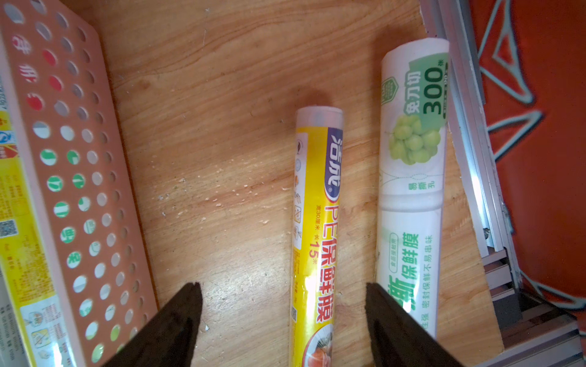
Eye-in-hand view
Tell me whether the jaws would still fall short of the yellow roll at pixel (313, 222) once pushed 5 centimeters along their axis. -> yes
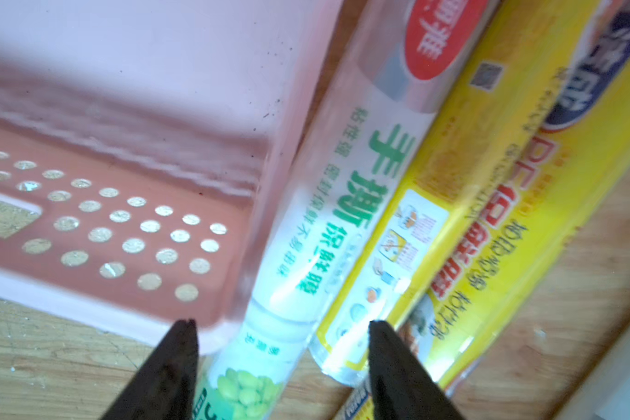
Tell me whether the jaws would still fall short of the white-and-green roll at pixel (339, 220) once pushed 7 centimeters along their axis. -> no
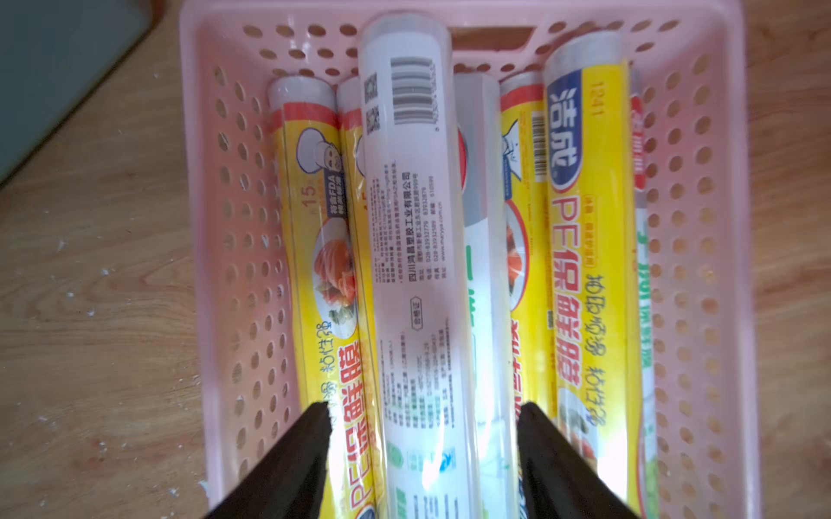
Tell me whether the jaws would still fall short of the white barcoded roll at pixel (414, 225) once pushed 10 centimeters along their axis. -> no
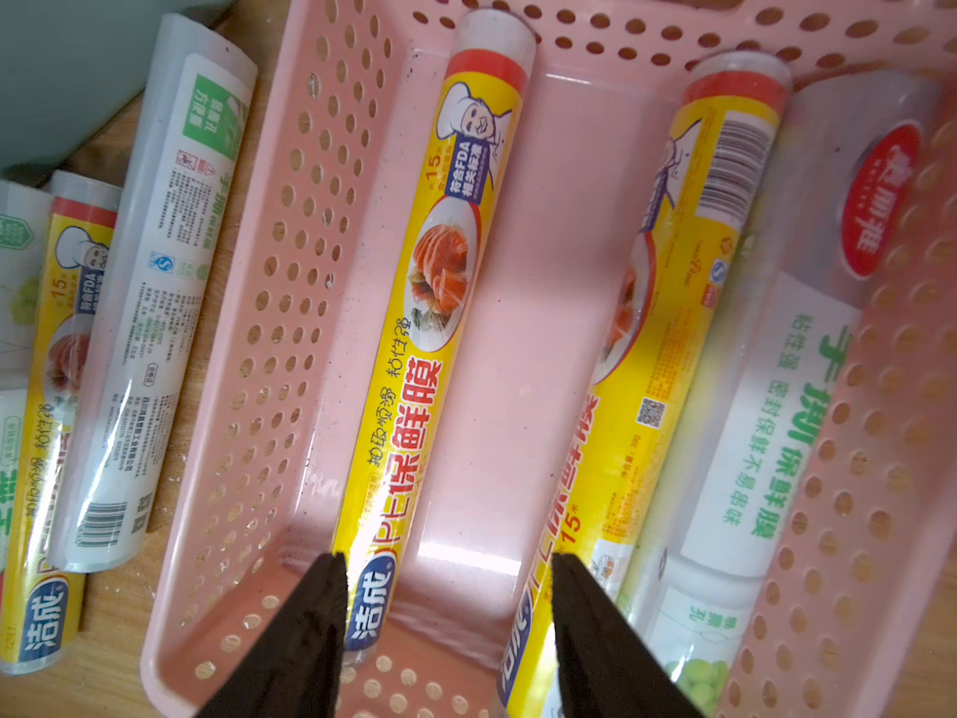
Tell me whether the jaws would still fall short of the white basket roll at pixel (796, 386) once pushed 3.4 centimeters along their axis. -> yes
